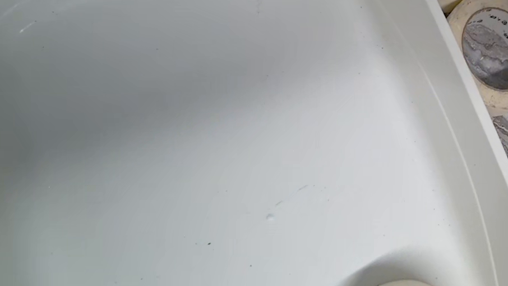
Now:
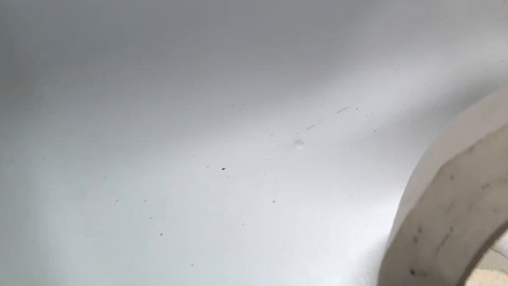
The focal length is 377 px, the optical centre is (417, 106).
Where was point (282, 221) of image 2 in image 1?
[257, 279]
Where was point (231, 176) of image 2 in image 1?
[215, 247]
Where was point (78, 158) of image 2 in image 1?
[82, 247]
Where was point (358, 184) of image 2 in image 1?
[317, 241]
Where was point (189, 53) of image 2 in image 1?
[182, 153]
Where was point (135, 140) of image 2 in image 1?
[134, 226]
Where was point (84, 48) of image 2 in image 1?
[94, 156]
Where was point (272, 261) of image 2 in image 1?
out of view
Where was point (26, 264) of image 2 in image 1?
out of view
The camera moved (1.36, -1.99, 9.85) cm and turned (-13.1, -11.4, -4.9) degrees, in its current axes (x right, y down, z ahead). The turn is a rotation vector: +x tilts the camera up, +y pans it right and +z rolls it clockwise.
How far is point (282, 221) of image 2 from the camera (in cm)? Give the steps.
In image 1: (257, 279)
Lens distortion: small, but non-square pixels can throw off triangulation
Estimated depth: about 22.5 cm
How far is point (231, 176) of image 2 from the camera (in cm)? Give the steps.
In image 1: (215, 247)
Lens distortion: small, but non-square pixels can throw off triangulation
Estimated depth: about 22.1 cm
